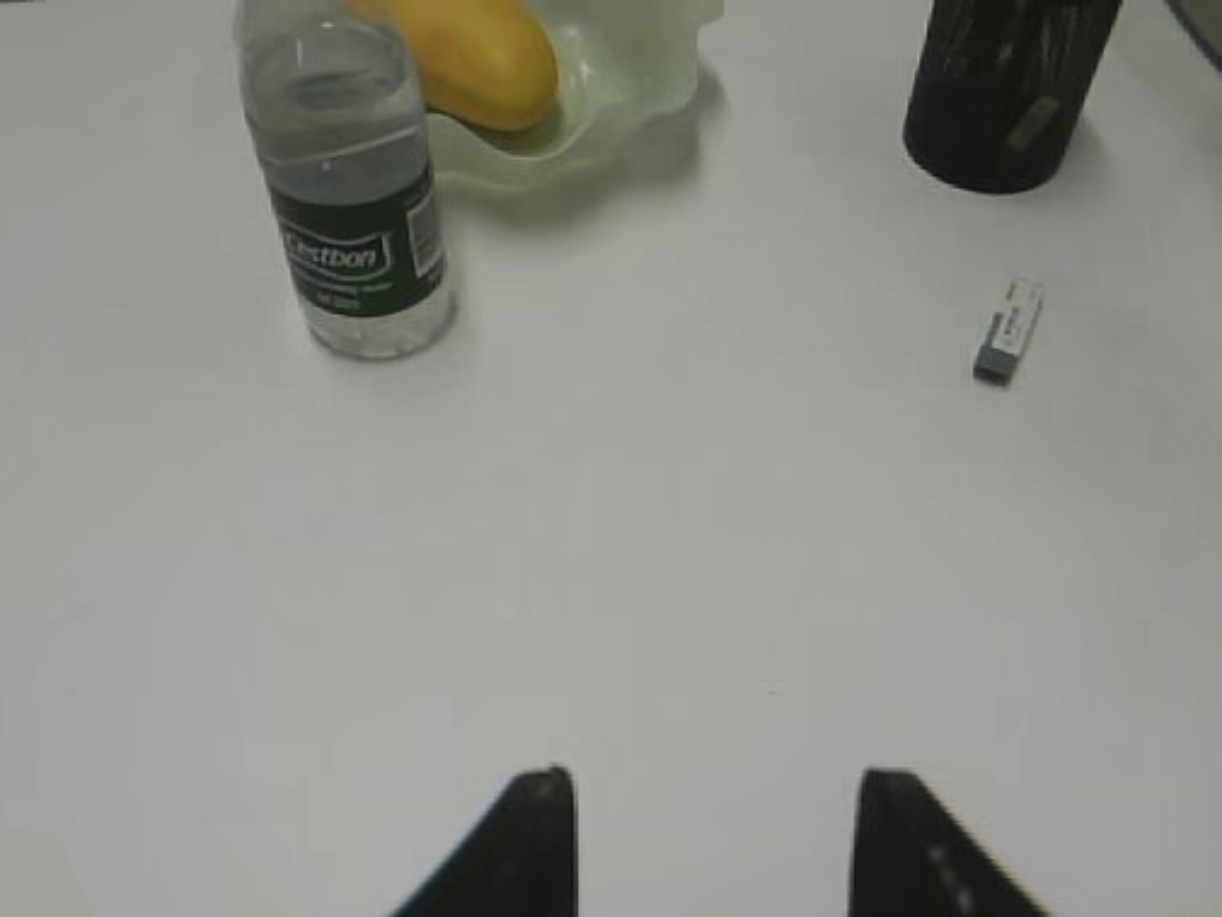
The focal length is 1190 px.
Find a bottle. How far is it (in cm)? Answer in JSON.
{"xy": [349, 204], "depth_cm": 41.9}
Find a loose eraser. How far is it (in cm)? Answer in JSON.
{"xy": [1012, 330], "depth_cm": 51.7}
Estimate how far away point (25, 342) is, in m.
0.47
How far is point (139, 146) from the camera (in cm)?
55.3
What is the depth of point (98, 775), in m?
0.37
